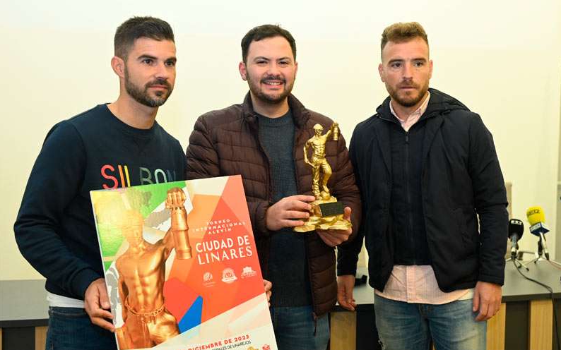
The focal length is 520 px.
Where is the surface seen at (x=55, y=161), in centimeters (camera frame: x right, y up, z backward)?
(-64, 4, -149)

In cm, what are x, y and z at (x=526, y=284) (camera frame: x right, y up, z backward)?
(119, -53, -252)

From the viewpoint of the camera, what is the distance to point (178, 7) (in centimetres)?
360

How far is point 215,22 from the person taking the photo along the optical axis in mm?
3667

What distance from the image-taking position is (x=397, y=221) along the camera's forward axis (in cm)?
197

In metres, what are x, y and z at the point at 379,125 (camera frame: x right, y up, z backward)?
(0.39, 0.19, -2.05)

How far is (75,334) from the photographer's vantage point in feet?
5.05

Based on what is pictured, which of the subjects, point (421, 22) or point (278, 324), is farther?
point (421, 22)

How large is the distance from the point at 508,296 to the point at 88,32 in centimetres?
298

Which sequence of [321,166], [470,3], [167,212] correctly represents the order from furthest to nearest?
[470,3] → [321,166] → [167,212]

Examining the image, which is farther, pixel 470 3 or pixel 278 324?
pixel 470 3

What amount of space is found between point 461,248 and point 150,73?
1.25m

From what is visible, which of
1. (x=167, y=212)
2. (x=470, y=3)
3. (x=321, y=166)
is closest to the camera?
(x=167, y=212)

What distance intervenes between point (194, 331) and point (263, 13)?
2781mm

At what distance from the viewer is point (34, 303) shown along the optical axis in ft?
7.35

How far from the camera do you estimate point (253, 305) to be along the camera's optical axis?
151 centimetres

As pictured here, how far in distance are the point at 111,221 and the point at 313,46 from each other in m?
2.76

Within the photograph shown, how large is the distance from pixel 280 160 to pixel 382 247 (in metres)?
0.51

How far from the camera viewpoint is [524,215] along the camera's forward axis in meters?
4.25

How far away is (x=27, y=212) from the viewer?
4.80 feet

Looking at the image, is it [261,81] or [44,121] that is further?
[44,121]

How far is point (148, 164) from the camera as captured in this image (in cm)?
163

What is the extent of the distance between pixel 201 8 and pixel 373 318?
244 centimetres
